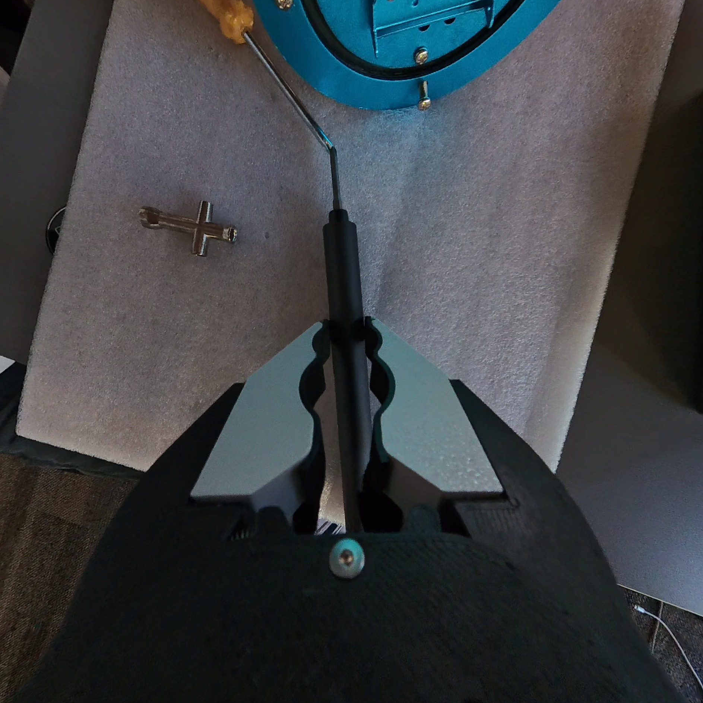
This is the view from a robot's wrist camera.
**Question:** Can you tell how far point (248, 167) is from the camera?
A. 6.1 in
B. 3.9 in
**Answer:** A

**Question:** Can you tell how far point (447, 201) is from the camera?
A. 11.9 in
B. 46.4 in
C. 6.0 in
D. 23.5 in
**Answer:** C

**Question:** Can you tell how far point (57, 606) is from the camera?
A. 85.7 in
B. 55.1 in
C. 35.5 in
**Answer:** C

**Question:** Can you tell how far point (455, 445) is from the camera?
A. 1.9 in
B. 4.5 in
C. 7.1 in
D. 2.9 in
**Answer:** D

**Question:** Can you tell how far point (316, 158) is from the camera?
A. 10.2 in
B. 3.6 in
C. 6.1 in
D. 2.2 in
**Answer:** C

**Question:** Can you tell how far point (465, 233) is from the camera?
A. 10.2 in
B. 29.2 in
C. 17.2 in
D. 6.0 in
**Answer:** D

